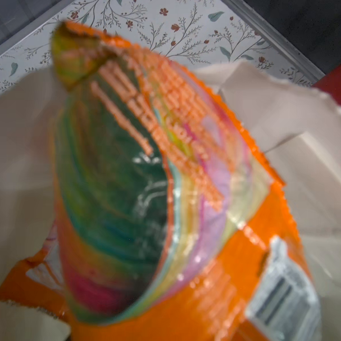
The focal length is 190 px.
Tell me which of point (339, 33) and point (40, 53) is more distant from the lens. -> point (339, 33)
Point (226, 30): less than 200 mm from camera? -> No.
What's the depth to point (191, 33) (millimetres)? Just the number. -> 372
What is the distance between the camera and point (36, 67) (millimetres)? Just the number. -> 321
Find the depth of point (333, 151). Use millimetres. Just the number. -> 70
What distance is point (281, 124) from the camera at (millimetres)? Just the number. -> 74
